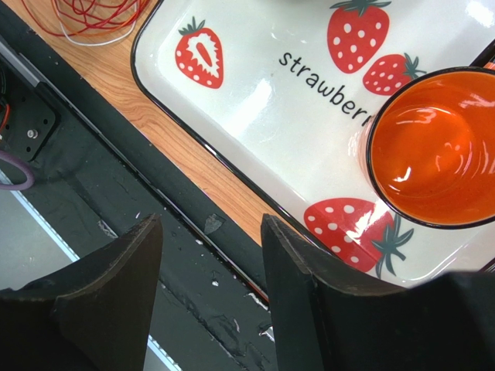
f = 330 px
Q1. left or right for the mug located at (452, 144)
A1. right

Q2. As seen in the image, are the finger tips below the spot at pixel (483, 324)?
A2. no

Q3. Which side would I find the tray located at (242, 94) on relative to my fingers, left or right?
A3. right

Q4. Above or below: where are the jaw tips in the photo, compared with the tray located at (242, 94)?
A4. below

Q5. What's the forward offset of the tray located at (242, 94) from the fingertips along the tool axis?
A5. 17.4 centimeters

